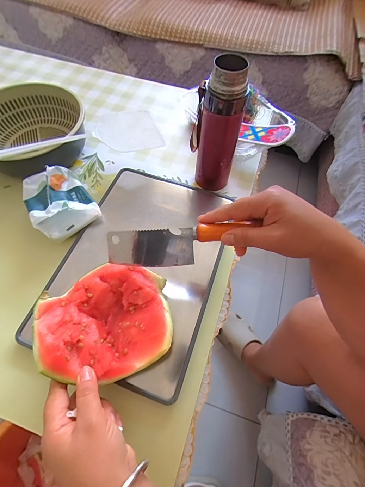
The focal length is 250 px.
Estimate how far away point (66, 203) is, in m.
0.40
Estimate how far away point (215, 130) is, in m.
0.39
